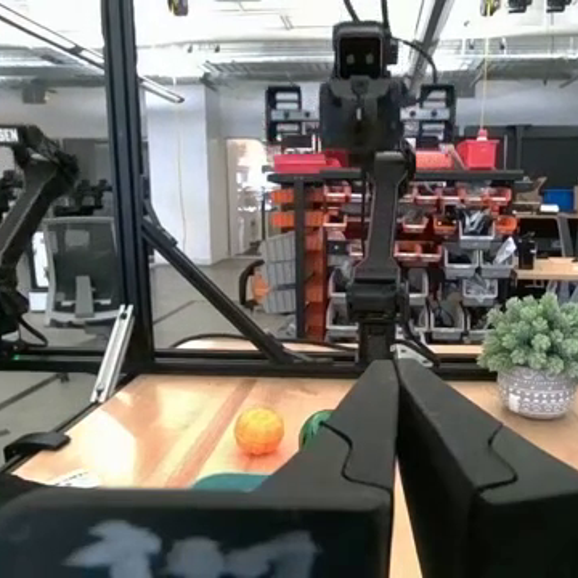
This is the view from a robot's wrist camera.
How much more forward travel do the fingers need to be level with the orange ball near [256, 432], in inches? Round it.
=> 14
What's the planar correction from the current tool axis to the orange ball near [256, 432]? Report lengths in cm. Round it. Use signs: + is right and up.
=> [-10, -26]
